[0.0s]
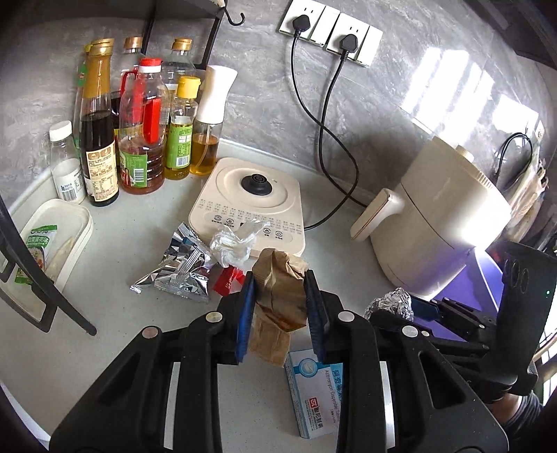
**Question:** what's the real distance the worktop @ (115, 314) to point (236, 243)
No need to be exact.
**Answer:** About 164 mm.

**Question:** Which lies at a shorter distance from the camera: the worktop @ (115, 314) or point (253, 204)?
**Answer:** The worktop @ (115, 314).

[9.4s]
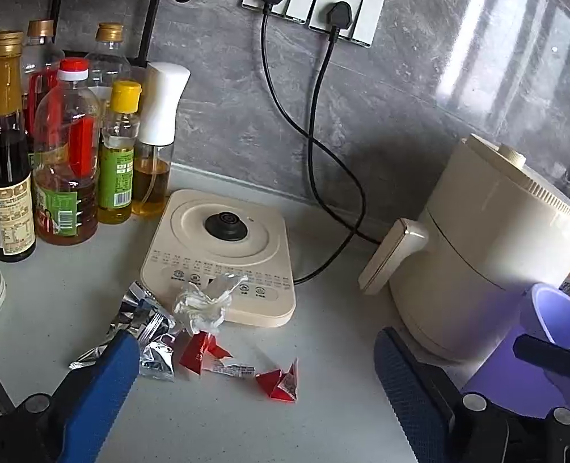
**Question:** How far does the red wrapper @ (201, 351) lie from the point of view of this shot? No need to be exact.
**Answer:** About 281 mm.

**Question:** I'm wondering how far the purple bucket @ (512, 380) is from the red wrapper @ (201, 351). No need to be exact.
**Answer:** About 294 mm.

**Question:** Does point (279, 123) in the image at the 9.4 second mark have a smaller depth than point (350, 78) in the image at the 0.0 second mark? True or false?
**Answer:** False.

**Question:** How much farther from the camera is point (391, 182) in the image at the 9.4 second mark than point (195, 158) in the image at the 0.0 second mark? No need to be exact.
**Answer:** 162 mm.

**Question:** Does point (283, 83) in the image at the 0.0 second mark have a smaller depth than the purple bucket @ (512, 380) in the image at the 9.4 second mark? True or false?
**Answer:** False.

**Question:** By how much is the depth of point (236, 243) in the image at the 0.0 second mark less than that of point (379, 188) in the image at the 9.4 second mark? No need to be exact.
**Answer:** 296 mm.

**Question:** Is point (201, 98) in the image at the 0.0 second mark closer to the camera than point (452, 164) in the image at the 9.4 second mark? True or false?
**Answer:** True.

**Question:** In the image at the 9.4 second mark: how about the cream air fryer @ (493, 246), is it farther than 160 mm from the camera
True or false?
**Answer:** True.

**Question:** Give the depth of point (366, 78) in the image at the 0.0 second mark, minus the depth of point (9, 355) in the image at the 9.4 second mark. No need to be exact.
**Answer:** 86 mm.

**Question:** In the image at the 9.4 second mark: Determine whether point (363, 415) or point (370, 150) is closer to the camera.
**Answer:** Point (363, 415).

